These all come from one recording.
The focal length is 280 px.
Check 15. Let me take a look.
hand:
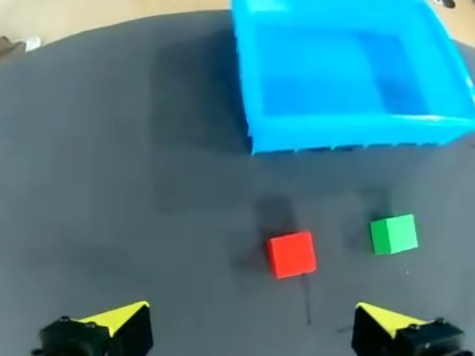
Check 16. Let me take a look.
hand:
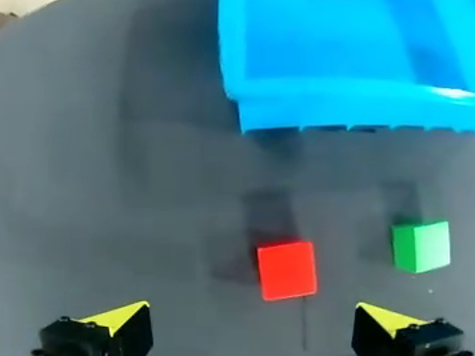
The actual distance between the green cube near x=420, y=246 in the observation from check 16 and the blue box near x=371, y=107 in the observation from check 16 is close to 3.4 in.
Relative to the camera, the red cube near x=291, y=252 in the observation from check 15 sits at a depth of 7.9 in.
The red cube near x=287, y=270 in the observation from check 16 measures 1.2 in across.
